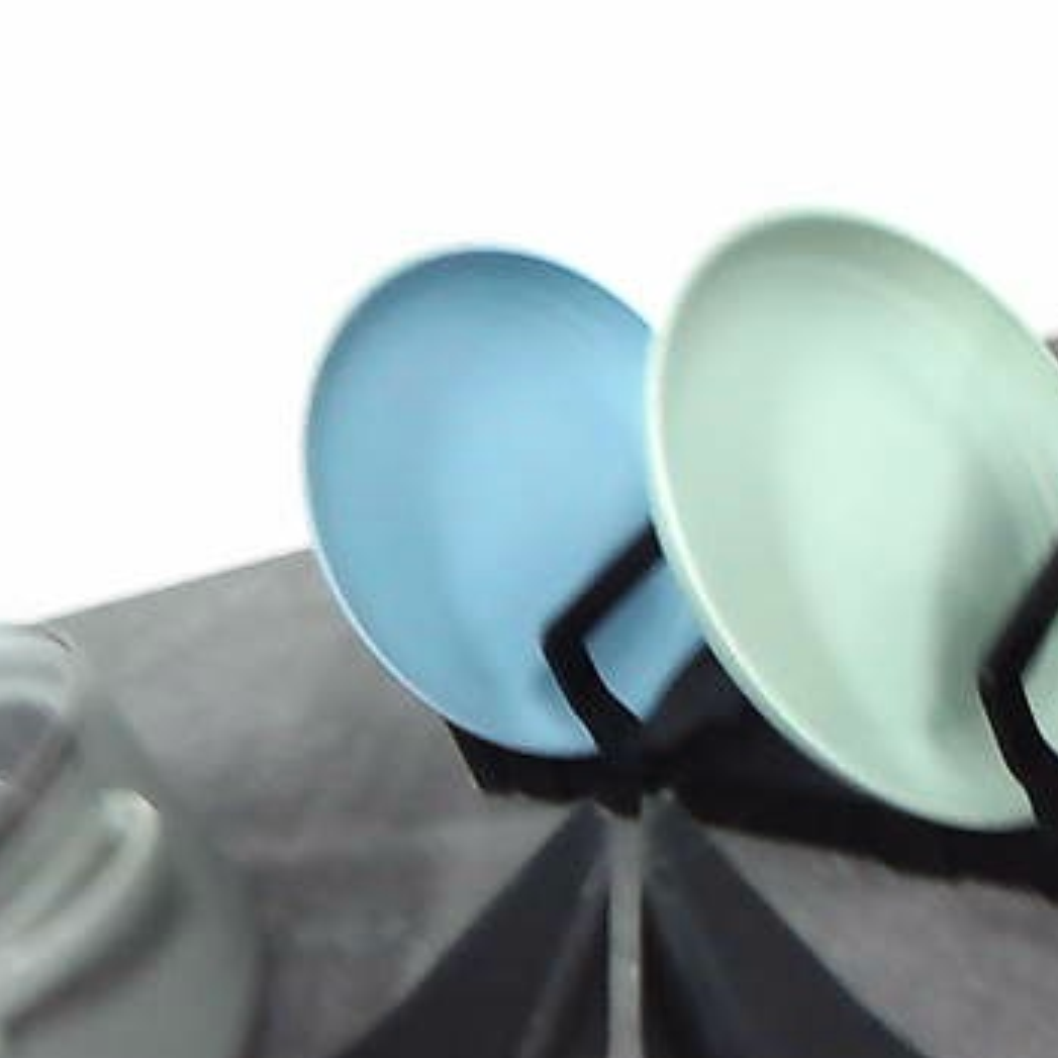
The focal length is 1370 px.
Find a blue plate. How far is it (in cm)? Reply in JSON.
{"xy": [477, 462], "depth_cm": 54.0}
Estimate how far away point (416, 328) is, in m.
0.53
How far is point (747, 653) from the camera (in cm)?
36.2
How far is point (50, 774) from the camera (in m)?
0.39
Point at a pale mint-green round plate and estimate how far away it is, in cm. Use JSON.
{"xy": [874, 459], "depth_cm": 45.4}
